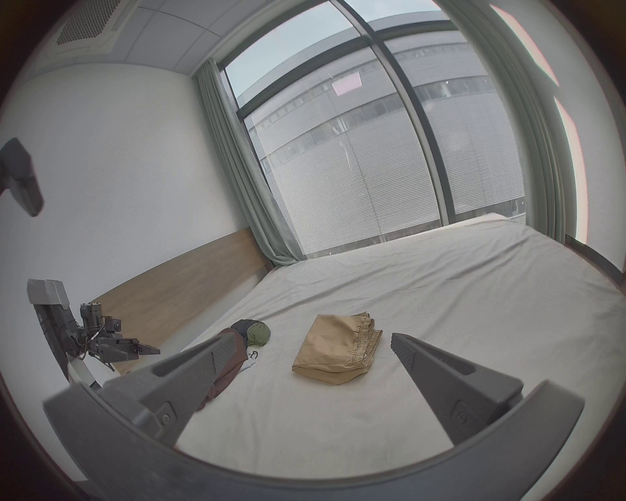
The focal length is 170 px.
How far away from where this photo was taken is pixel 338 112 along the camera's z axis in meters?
1.128

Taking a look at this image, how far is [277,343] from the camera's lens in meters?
0.618

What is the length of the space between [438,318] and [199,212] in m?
1.569

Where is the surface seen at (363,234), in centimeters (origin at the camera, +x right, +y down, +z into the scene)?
(43.7, -14.7, 141.9)

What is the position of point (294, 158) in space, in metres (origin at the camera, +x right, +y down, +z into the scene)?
(-0.159, -0.828, 1.394)

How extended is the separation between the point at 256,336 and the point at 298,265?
86.9 centimetres

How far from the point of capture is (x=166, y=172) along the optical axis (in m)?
0.958

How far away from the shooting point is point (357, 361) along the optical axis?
0.365 m

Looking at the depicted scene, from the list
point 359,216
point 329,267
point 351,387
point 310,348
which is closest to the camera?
point 351,387

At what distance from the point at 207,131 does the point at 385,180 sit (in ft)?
5.905

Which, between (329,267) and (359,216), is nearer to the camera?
(329,267)

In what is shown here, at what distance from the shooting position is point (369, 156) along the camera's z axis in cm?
118.7

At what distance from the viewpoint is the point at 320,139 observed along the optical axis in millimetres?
1262

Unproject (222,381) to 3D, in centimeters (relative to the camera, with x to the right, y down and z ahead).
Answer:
(-32.2, 46.4, 46.6)

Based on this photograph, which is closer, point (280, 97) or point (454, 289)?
point (454, 289)

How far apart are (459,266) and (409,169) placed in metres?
0.884

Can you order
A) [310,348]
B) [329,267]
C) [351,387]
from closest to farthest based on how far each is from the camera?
[351,387], [310,348], [329,267]

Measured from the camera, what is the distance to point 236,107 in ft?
4.406

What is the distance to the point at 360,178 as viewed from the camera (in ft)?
4.176

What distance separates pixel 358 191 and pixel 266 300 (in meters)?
1.081

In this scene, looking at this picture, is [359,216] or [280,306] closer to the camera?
[280,306]

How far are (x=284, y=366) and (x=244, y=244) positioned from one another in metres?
1.176

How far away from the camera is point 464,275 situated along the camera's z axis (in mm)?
517
